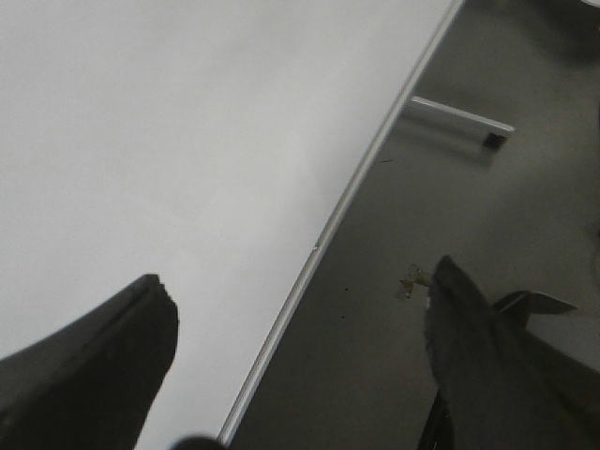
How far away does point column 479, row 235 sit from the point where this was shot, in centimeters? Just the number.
112.6
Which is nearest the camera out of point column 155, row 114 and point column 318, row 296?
point column 155, row 114
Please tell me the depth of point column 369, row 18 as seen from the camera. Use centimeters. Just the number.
50.2
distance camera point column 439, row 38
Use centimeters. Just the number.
58.4
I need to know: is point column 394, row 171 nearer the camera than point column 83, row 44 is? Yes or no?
No
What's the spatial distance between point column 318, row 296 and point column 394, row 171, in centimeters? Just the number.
39.3
